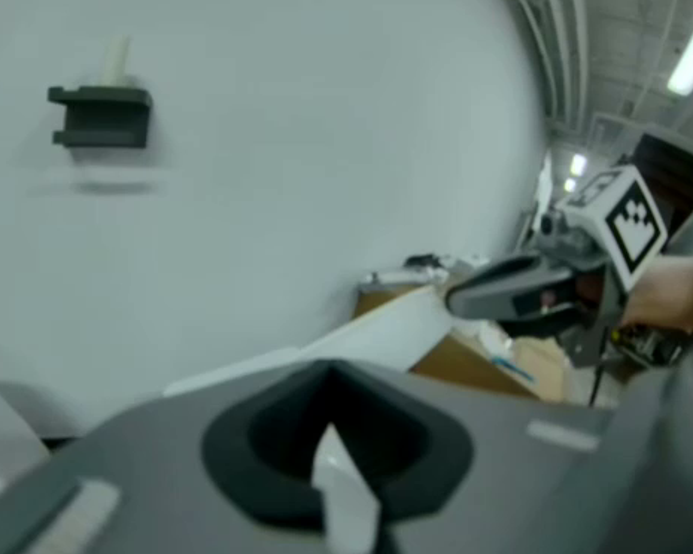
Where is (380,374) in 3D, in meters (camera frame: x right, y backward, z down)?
(0.016, -0.099, 0.044)

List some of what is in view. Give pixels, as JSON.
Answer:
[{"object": "dark bracket", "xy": [100, 116]}]

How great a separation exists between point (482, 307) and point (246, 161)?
504 millimetres

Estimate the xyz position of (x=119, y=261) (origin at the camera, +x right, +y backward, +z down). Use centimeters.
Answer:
(-47.9, -34.4, -1.9)

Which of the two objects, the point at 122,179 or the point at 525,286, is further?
the point at 122,179

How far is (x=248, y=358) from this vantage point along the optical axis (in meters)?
0.730

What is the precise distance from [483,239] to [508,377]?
166.6cm

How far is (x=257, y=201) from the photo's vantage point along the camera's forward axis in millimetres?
492

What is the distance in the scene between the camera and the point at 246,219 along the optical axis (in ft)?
1.631

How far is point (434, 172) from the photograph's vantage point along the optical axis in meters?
0.899

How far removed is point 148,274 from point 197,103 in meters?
0.386

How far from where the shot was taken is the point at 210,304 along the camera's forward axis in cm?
54.2

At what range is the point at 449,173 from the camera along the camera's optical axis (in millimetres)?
990

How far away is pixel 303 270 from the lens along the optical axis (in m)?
0.698

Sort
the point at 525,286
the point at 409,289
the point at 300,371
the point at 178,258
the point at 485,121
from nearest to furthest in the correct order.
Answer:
the point at 300,371, the point at 525,286, the point at 178,258, the point at 409,289, the point at 485,121

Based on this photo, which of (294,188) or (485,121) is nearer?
(294,188)

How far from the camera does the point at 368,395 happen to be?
0.275 ft

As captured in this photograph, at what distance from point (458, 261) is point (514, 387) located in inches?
34.31
